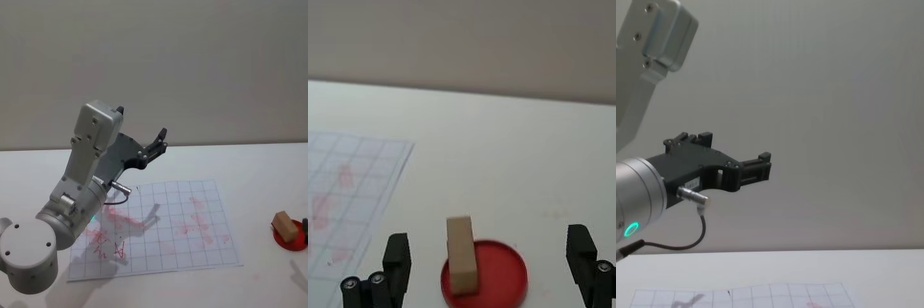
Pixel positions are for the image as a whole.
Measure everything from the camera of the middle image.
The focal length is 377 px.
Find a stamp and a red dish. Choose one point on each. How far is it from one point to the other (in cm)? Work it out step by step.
Stamp: pixel (461, 254), depth ≈ 26.0 cm
Red dish: pixel (503, 281), depth ≈ 27.6 cm
Offset across the image ≈ 3.9 cm
Depth offset = 27.6 - 26.0 = 1.6 cm
Total distance = √(offset across the image² + depth offset²) = √(3.9² + 1.6²) = 4.2 cm
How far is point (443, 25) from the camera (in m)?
0.435
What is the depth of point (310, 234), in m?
0.319
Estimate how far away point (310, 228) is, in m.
0.324
